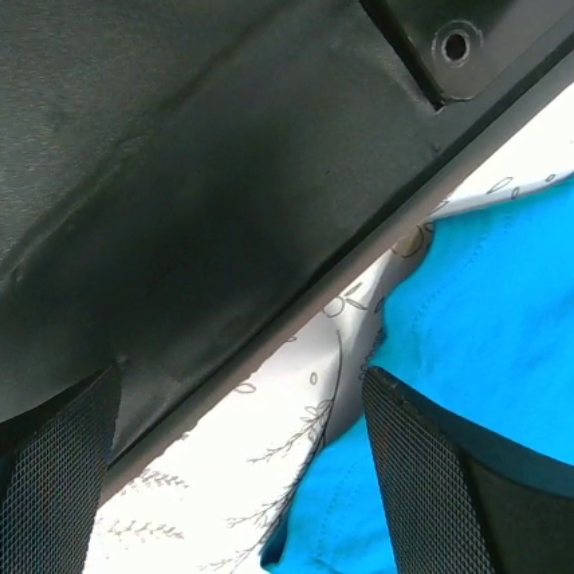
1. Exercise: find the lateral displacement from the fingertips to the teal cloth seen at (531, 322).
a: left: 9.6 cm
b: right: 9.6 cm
b
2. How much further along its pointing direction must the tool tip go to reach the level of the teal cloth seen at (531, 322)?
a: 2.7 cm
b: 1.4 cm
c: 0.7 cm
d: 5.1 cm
a
